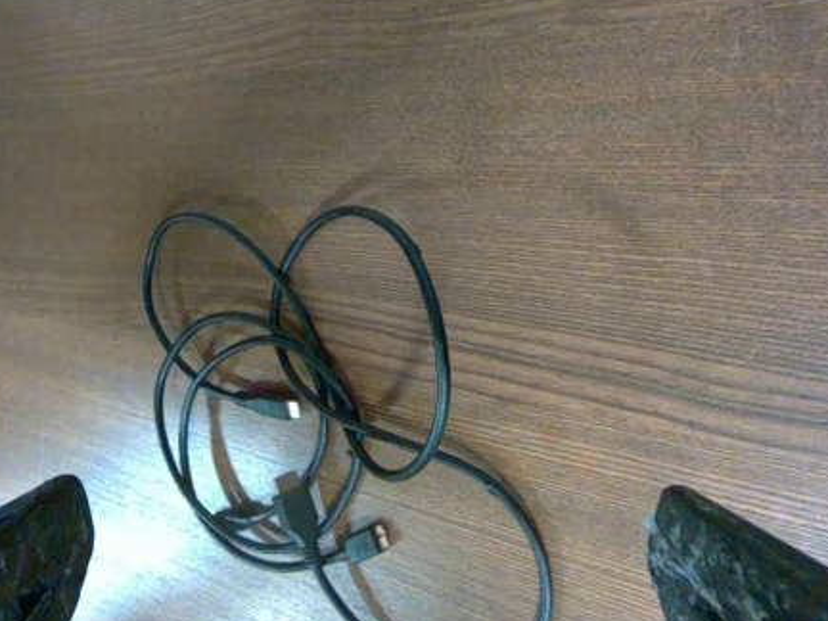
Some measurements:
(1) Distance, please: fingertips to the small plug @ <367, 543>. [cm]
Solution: 25.9 cm.
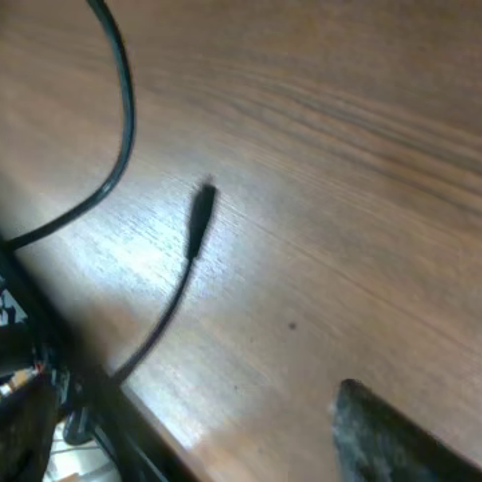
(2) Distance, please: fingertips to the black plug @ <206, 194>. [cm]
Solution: 27.6 cm.
